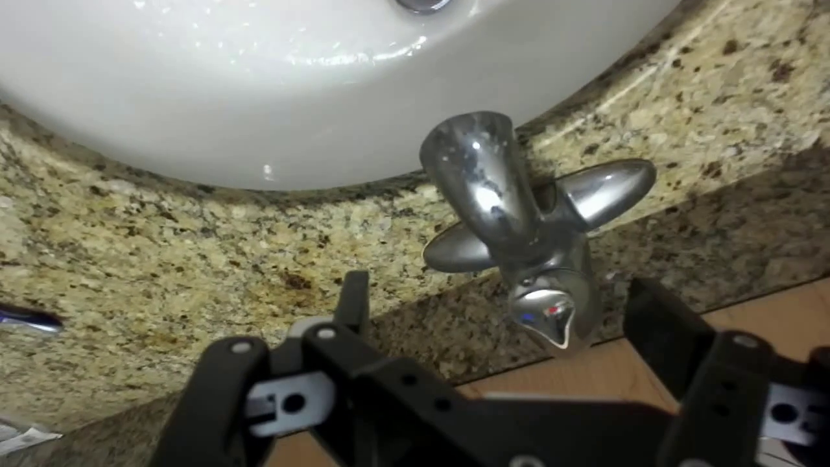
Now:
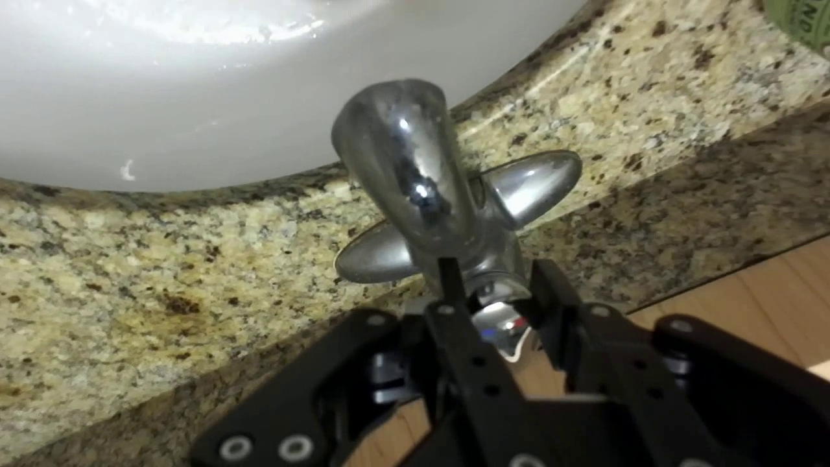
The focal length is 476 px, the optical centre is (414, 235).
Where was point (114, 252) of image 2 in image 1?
[251, 237]
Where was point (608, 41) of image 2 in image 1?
[676, 61]
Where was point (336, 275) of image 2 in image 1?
[423, 264]
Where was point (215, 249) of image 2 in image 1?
[326, 238]
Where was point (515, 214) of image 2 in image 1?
[586, 217]
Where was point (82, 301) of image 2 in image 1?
[225, 273]
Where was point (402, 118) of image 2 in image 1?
[474, 143]
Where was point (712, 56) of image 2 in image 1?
[791, 69]
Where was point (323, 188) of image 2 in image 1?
[414, 190]
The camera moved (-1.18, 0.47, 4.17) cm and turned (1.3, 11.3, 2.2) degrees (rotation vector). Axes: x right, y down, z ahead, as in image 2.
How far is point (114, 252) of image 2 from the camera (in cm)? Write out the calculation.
Same point in image 1: (251, 237)
Lens distortion: small
With the camera's turn undone = (251, 237) rotated by (-1.3, -11.3, -2.2) degrees = (137, 257)
Parallax in x = 137 - 114 = 23 px
Pixels from centre = 137 - 414 = -277 px
Depth = (focal length * move right - pixels from centre * move ahead) / parallax = (476 * (-1.18) - (-277) * 4.17) / 23 = (-561.68 - (-1155.09)) / 23 = 593.41 / 23 = 25.8 cm
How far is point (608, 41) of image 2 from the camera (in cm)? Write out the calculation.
Same point in image 1: (676, 61)
Lens distortion: small
With the camera's turn undone = (676, 61) rotated by (-1.3, -11.3, -2.2) degrees = (557, 79)
Parallax in x = 557 - 608 = -51 px
Pixels from centre = 557 - 414 = 143 px
Depth = (focal length * move right - pixels from centre * move ahead) / parallax = (476 * (-1.18) - 143 * 4.17) / (-51) = (-561.68 - 596.31) / (-51) = -1157.99 / (-51) = 22.7 cm
